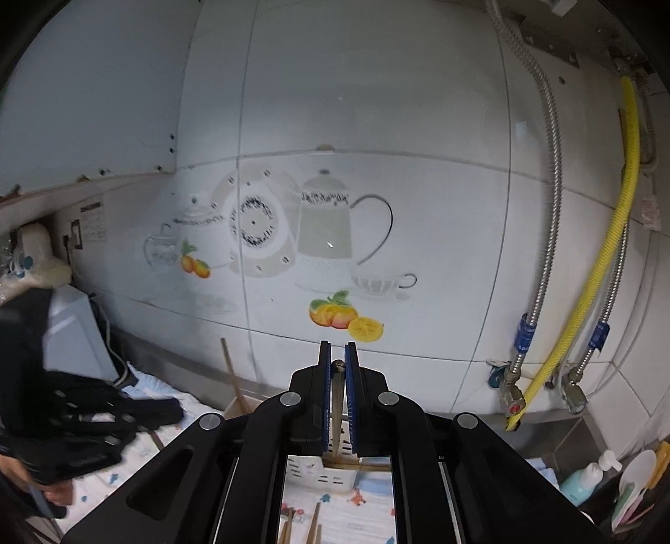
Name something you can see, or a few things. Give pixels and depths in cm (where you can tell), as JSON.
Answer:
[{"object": "white appliance", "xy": [80, 335]}, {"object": "chopstick", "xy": [336, 402], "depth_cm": 11.5}, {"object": "yellow pipe", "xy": [603, 268]}]

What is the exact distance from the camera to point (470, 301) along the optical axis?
0.285 metres

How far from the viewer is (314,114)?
0.826 feet

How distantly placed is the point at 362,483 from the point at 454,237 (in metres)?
0.401

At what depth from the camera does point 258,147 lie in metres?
0.279

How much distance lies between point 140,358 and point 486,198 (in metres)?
0.751

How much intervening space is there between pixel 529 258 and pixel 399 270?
0.168m

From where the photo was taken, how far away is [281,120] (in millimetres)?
262

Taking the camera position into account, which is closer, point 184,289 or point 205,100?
point 205,100

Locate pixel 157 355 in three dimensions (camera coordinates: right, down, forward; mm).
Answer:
(-390, 158, 458)

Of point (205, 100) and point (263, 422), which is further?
point (205, 100)

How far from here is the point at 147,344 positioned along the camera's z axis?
1.573 feet

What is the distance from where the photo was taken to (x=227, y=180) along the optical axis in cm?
30.3

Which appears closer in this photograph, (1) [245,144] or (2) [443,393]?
(1) [245,144]

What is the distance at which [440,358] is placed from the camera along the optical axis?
323 millimetres

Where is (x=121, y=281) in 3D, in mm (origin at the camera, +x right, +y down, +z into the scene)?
(-485, -7, 442)

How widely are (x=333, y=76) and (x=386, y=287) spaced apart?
0.265 m

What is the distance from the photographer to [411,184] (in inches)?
10.13
